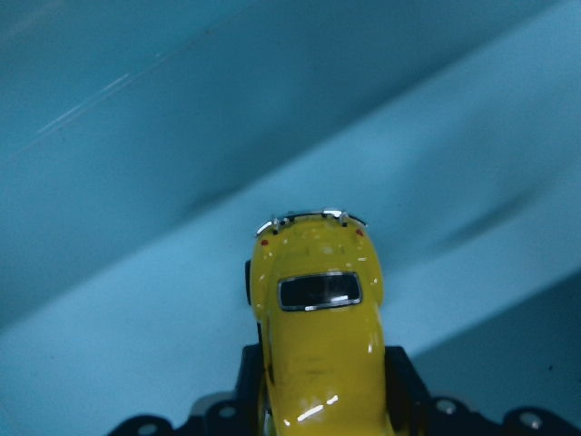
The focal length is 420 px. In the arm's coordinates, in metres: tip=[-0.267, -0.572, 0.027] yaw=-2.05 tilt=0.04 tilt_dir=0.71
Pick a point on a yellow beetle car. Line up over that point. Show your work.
Yellow beetle car: pixel (313, 272)
Spot straight below the gripper: (324, 372)
Error right in the picture ≈ -0.003 m
Error up in the picture ≈ 0.043 m
Picture right, in the arm's axes = (cos(yaw), sin(yaw)) = (cos(-2.05), sin(-2.05)) = (-0.461, -0.887)
Picture up, in the arm's axes = (-sin(yaw), cos(yaw)) = (0.887, -0.461)
Move = error right × picture right + error up × picture up = -0.003 × (-0.461, -0.887) + 0.043 × (0.887, -0.461) = (0.040, -0.017) m
Target = tip + move = (-0.267, -0.572) + (0.040, -0.017) = (-0.227, -0.589) m
Distance to move = √(0.040² + (-0.017)²) = 0.043 m
Lined up before the move (within 0.02 m)? 0.043 ≥ 0.02, so no
